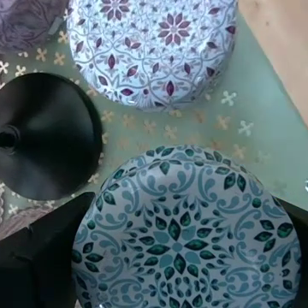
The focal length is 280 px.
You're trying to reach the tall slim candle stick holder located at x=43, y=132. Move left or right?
Left.
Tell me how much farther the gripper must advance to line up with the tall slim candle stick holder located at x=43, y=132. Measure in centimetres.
3.0 centimetres.
